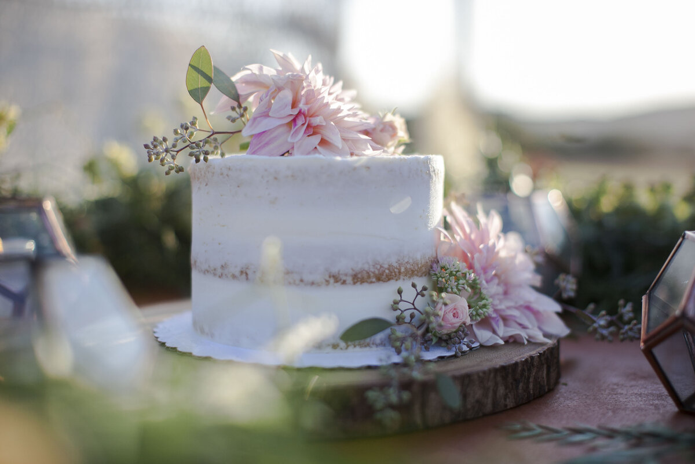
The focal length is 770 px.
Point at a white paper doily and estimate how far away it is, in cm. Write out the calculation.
Position in the image: (208, 348)
Opposite edges: (156, 336), (452, 355)
Span in pixels = sqrt((452 - 156)^2 + (355 - 336)^2) = 297 px
True span ≈ 19.3 cm
Distance from the camera = focal length * true span / span in pixels = 770 * 19.3 / 297 = 50.0 cm
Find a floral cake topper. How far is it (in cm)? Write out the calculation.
Position in the image: (278, 115)
Opposite edges: (145, 145), (403, 119)
Span in pixels = sqrt((403 - 145)^2 + (145 - 119)^2) = 259 px
True span ≈ 17.0 cm
Distance from the camera = focal length * true span / span in pixels = 770 * 17.0 / 259 = 50.5 cm
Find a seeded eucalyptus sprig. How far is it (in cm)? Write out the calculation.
Position in the image: (191, 129)
Opposite edges: (167, 174), (220, 70)
Span in pixels = sqrt((220 - 167)^2 + (174 - 70)^2) = 117 px
True span ≈ 7.8 cm
Distance from the camera = focal length * true span / span in pixels = 770 * 7.8 / 117 = 51.3 cm
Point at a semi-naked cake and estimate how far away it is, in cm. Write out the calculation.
Position in the image: (308, 243)
Opposite edges: (191, 276), (440, 203)
Span in pixels = sqrt((440 - 191)^2 + (276 - 203)^2) = 259 px
True span ≈ 16.5 cm
Distance from the camera = focal length * true span / span in pixels = 770 * 16.5 / 259 = 49.1 cm
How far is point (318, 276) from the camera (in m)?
0.484
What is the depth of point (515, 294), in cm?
55.4
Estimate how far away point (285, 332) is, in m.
0.495
